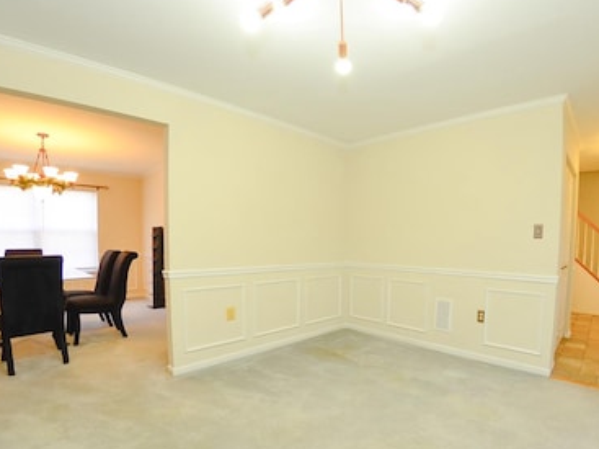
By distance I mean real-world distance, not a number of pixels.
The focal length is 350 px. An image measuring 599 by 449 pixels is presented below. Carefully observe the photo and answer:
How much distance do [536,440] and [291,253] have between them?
2.88m

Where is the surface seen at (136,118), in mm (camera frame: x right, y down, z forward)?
(-1257, -818, 3128)

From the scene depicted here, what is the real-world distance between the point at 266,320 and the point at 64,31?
9.22 feet

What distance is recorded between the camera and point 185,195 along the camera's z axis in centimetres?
330

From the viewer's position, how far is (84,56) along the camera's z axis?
286 centimetres

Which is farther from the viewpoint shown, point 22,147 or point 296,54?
point 22,147

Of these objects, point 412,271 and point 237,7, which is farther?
point 412,271

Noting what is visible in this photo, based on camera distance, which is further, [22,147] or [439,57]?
[22,147]

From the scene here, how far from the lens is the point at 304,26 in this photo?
2204 mm

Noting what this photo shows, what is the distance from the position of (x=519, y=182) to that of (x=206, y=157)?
2911 mm

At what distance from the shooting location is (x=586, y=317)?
15.6 feet

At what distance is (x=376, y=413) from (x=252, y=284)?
1.89 metres

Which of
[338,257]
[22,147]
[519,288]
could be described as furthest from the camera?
[22,147]

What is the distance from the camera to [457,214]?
3.53 metres

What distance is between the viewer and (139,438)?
2161 millimetres

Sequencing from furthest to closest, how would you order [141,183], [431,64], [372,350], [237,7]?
[141,183], [372,350], [431,64], [237,7]

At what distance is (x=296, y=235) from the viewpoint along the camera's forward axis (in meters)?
4.18

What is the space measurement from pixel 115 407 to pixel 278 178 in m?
2.54

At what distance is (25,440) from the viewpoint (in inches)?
87.3

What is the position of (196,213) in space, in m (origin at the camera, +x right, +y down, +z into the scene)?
(-0.88, -0.07, 3.37)

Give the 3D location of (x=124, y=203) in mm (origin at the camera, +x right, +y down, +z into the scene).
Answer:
(-3411, -348, 7754)

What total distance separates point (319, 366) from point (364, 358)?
19.7 inches

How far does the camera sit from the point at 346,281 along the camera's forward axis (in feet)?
15.3
